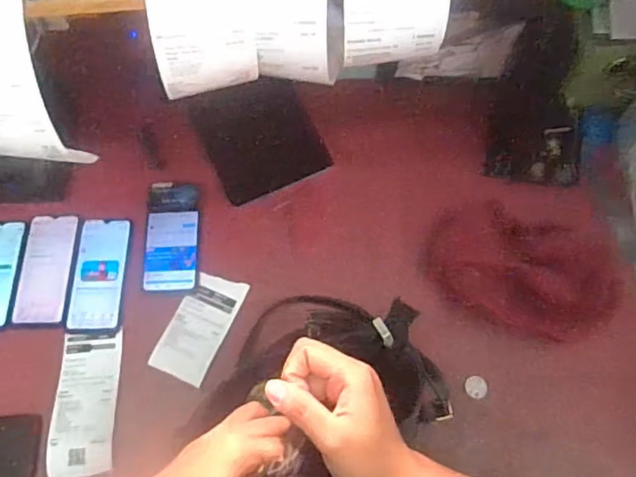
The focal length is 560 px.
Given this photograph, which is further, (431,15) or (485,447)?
(485,447)

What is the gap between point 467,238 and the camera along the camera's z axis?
76.9 centimetres

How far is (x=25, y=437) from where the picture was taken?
0.706 meters

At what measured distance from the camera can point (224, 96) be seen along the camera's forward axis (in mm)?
841

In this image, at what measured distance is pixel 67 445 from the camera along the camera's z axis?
0.702 m

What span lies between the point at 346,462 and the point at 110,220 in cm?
58.4

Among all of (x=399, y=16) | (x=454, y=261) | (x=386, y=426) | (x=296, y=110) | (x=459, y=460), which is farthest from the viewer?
(x=296, y=110)

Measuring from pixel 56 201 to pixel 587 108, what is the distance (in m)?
0.791

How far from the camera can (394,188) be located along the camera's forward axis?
81.6 cm

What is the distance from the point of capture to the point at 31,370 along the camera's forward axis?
74.6 centimetres

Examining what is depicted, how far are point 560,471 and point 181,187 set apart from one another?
0.632m

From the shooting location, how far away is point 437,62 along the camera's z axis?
861 mm

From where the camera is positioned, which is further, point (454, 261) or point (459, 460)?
point (454, 261)

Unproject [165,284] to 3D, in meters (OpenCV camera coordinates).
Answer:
(-0.210, 0.064, 0.778)

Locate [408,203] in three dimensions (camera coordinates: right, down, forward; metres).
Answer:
(0.129, -0.050, 0.805)

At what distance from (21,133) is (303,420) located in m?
0.327

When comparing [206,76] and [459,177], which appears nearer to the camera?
[206,76]

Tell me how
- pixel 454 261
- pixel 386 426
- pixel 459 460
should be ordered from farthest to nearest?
pixel 454 261, pixel 459 460, pixel 386 426

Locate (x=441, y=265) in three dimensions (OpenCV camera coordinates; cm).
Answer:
(16.8, 3.6, 76.5)

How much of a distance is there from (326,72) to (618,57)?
1.712 ft

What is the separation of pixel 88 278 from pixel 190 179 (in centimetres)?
20.0

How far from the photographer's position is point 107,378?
740mm

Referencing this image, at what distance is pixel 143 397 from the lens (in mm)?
729
